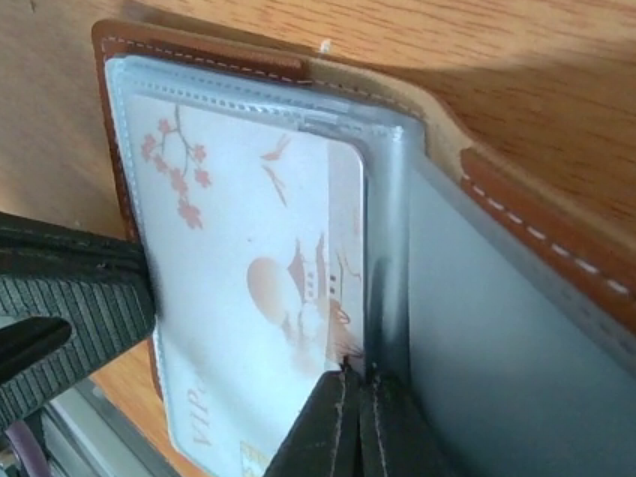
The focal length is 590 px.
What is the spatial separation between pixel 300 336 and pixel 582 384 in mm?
46

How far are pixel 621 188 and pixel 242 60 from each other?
62mm

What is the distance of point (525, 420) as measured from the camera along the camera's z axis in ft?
0.24

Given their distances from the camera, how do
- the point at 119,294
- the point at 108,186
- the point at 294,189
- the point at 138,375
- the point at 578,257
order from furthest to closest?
the point at 138,375 > the point at 108,186 > the point at 119,294 > the point at 294,189 > the point at 578,257

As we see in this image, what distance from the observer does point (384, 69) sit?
0.271 ft

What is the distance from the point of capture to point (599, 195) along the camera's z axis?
0.07 metres

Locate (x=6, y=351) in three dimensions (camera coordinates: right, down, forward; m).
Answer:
(-0.066, 0.024, 0.132)

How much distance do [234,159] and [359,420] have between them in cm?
4.4

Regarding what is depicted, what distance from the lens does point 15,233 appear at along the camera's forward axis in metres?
0.13

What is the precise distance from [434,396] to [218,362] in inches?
1.97

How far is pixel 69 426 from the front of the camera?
0.805ft

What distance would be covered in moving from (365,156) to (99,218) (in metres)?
0.11

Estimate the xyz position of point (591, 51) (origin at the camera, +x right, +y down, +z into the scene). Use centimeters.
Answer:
(3.0, -2.1, 6.2)

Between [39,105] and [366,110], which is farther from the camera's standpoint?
[39,105]

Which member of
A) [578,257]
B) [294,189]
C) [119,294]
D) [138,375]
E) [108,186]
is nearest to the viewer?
[578,257]

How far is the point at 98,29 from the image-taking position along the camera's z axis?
12.9 centimetres

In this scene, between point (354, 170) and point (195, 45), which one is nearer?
point (354, 170)

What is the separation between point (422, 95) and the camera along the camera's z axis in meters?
0.08

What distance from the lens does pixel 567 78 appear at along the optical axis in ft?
0.21

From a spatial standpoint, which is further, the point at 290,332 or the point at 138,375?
the point at 138,375

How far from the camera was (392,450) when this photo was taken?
68 millimetres

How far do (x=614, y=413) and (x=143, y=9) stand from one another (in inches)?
4.32

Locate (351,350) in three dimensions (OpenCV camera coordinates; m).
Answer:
(0.005, 0.017, 0.091)
